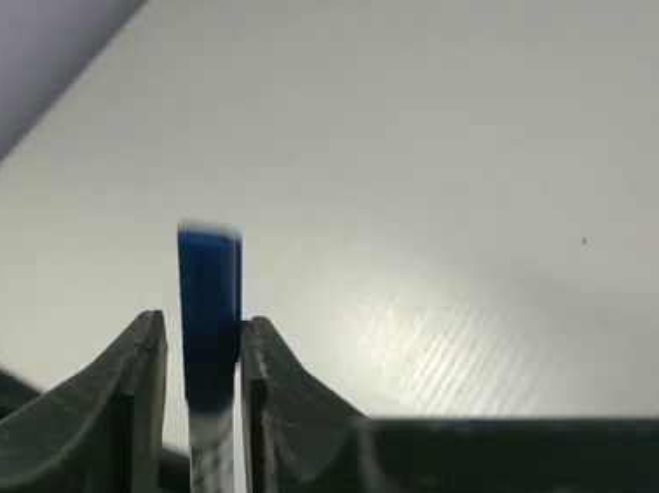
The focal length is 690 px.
[request] Fingertips to the pen, what's the distance? (Unit: centimeters)
[reply] 2.4 centimetres
